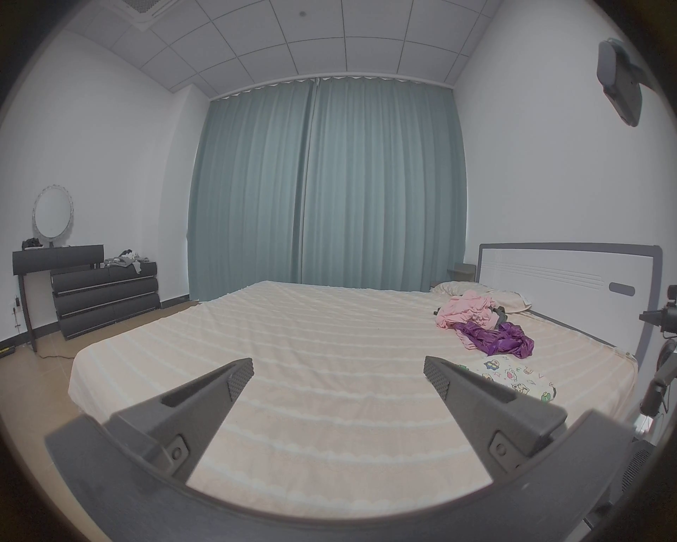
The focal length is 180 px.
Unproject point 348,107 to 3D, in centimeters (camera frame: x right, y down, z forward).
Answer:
(13.2, -181.3, 161.1)

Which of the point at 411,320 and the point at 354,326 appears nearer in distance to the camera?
the point at 354,326

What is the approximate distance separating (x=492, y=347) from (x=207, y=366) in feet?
2.861

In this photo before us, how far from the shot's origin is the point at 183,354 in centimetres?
40.8

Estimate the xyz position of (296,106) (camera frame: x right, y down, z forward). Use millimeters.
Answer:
(-475, -1900, 1650)

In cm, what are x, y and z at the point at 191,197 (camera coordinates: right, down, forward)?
(-183.6, -93.4, 184.6)

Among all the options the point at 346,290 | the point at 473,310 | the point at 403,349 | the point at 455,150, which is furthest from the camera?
the point at 455,150

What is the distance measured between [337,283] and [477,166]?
6.084ft

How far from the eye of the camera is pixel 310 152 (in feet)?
5.569

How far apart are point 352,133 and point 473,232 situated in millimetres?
1596

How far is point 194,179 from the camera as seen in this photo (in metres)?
1.822

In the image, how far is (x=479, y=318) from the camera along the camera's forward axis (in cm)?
70.0

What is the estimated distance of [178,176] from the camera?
1.614m

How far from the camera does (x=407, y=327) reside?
0.746 m

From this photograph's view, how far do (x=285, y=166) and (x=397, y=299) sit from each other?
1.687m

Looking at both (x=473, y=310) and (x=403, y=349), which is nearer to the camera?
(x=403, y=349)

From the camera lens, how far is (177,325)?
56.6cm

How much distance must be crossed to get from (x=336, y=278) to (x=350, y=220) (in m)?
0.588

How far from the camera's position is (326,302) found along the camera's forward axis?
107.4 cm

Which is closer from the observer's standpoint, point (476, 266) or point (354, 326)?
point (354, 326)

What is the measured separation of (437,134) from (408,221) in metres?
1.111

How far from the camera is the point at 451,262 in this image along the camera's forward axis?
5.865ft

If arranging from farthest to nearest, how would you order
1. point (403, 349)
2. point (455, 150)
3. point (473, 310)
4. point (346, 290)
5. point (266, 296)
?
point (455, 150)
point (346, 290)
point (266, 296)
point (473, 310)
point (403, 349)
